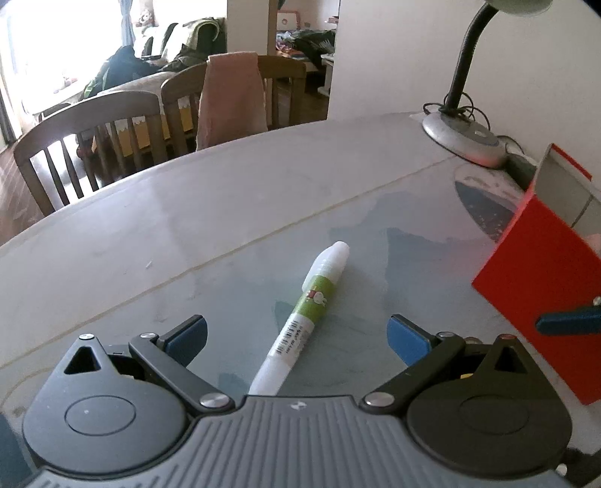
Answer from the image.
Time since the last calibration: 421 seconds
(1) Of the two, the spot at pixel (x=449, y=189) and the spot at pixel (x=269, y=416), which one is farther back? Reply in plain English.
Solution: The spot at pixel (x=449, y=189) is the more distant one.
(2) Work out how far the spot seen at (x=210, y=225) is from the camera's viewpoint. Reply in plain English.
Solution: 250 millimeters.
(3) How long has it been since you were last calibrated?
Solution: 421 seconds
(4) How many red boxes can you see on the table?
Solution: One red box
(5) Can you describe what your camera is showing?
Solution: My open gripper is facing a white marker-like pen with a green band on a pale table, with a red box and a desk lamp to the right and wooden chairs behind.
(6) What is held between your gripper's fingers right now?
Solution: Nothing, the gripper is open
